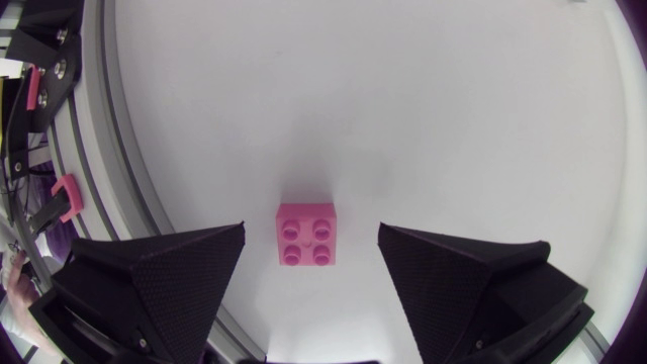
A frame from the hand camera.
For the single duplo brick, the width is 3.1 cm.
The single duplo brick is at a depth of 11.6 cm.
